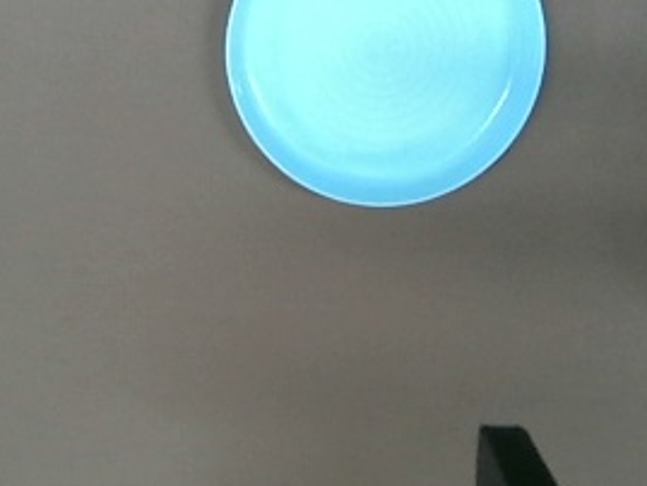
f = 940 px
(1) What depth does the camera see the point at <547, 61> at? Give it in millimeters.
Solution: I'd estimate 561 millimeters.
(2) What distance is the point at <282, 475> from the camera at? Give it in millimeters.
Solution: Estimated at 637 millimeters.
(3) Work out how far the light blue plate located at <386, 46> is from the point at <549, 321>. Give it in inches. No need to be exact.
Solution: ~8 inches
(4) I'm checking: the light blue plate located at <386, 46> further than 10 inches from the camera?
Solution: yes
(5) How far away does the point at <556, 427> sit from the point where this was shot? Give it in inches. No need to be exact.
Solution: That's 25 inches.
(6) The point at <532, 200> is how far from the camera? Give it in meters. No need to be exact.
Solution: 0.59 meters from the camera.
